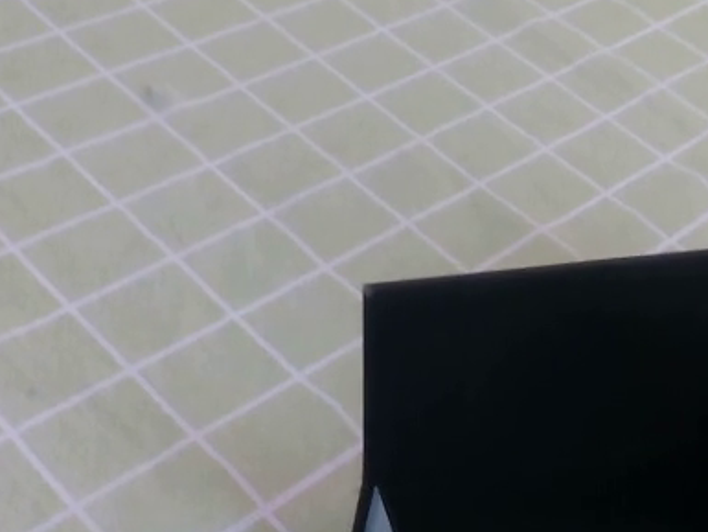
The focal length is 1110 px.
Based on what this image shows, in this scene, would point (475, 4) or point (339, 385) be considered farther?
point (475, 4)

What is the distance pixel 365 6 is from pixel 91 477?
360 mm

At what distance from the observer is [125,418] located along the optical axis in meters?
0.426

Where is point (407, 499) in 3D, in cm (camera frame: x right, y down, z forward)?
(1.7, 7.5, 35.3)

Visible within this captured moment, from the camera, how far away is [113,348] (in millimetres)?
452

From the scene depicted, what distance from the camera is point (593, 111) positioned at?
1.989 ft

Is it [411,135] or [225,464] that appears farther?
[411,135]

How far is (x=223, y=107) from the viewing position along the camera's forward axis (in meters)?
0.578

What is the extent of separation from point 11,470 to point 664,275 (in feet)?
0.784

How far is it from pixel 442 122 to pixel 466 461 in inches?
10.73

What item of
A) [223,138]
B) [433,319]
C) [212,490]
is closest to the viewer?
[433,319]

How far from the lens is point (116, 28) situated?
621 mm

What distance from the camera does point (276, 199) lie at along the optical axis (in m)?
0.529

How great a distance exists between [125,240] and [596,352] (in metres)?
0.235

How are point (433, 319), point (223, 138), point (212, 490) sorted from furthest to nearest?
point (223, 138) > point (212, 490) > point (433, 319)

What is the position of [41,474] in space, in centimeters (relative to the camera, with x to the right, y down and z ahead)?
(-11.2, 7.5, 40.5)

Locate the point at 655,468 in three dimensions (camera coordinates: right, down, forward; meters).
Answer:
(0.104, 0.070, 0.374)

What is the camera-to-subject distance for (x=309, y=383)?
1.461ft

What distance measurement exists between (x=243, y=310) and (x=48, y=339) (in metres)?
0.078

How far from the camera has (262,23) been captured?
64.0 cm

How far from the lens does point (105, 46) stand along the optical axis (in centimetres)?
60.7

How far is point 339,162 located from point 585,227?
4.93 inches

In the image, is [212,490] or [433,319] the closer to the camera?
[433,319]
